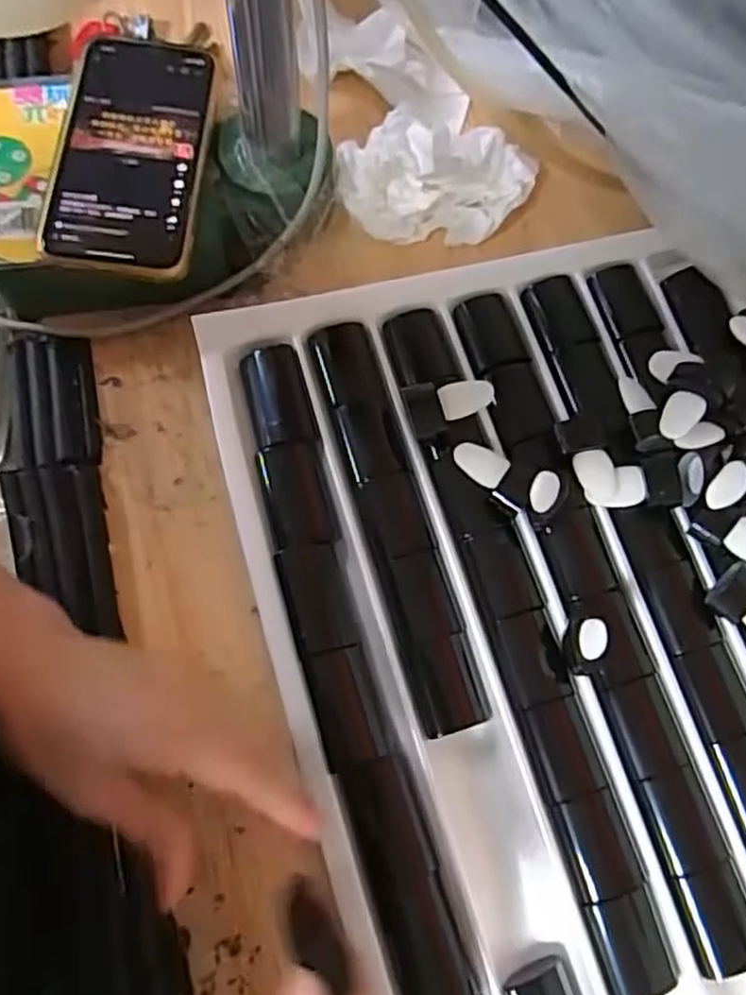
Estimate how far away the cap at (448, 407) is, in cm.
39.0
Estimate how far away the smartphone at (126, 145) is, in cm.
38.3
